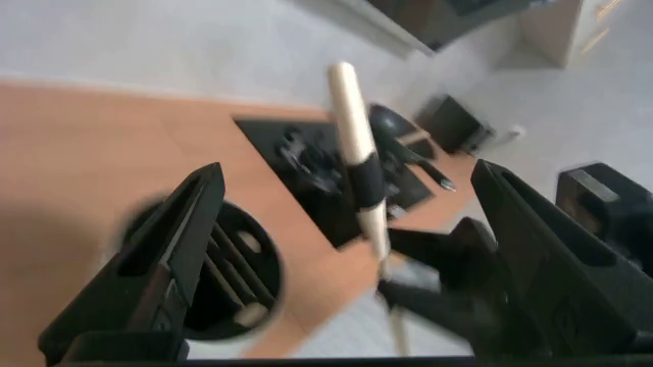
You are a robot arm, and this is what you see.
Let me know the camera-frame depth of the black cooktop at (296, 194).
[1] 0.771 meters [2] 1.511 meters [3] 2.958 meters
[1]

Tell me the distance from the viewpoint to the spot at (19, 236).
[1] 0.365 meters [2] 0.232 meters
[1]

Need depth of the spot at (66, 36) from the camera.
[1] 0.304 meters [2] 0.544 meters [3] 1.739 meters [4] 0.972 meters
[2]

